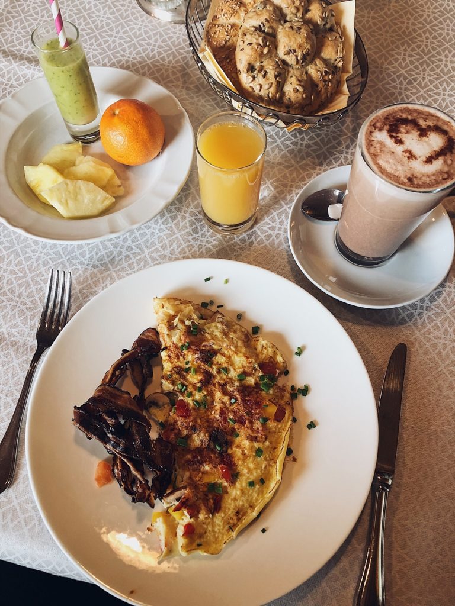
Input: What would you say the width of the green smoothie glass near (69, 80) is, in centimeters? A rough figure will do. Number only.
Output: 4
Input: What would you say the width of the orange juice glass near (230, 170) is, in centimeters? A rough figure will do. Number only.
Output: 5
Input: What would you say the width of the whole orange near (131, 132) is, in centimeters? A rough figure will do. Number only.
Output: 6
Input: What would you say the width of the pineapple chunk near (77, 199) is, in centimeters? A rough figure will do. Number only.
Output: 3
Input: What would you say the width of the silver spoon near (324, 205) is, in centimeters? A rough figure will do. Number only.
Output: 3
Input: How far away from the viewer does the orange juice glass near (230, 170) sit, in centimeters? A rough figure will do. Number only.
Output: 48
